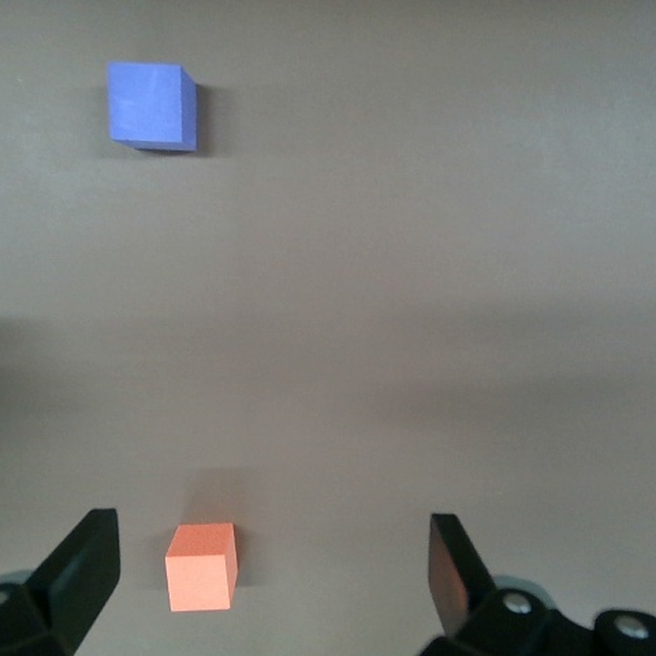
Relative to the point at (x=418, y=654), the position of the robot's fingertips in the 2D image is higher.
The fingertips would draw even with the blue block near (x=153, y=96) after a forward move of 11.5 in.
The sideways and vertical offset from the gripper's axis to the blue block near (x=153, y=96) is 4.6 in to the left and 8.6 in up.
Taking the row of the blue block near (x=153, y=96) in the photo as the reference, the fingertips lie below it.
